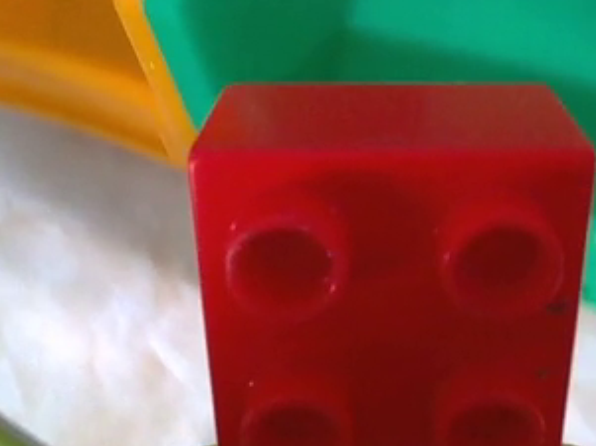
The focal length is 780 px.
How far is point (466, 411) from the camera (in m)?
0.07
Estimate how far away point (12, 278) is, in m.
0.29
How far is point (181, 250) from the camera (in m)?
0.26
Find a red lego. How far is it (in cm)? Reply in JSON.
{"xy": [391, 228], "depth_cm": 6.1}
